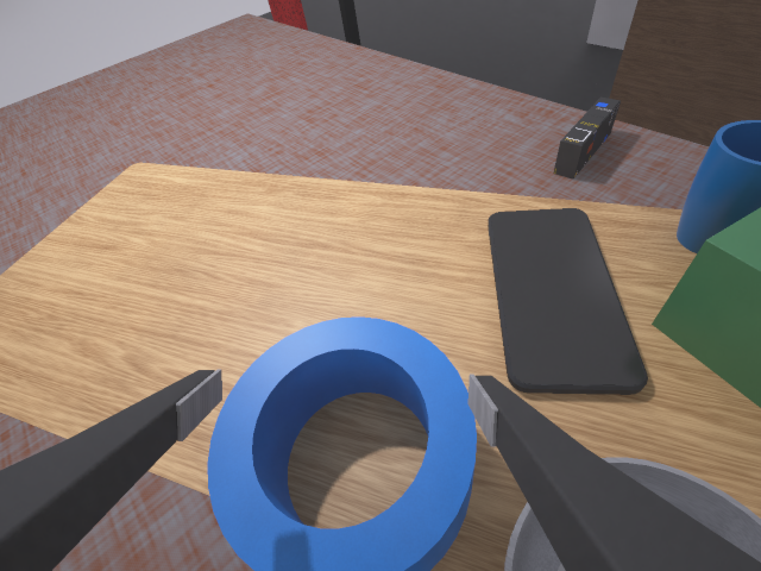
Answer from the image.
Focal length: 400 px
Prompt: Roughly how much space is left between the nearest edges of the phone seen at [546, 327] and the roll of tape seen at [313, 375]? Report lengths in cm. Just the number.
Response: 3.4

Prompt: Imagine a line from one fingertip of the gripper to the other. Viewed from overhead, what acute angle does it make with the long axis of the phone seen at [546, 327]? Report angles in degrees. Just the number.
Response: 86

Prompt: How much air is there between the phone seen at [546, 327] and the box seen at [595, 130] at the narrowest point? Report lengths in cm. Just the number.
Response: 4.5

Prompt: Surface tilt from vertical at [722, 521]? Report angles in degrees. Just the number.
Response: 10

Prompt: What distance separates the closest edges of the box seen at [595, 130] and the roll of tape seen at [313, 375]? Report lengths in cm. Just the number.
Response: 21.6

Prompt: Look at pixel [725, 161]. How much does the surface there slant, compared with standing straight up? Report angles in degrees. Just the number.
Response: 0

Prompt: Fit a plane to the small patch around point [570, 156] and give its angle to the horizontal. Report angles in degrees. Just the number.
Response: 90

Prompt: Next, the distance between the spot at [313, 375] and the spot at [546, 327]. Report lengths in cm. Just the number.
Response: 13.5

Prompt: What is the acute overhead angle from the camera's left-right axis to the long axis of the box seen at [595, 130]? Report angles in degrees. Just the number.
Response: 50

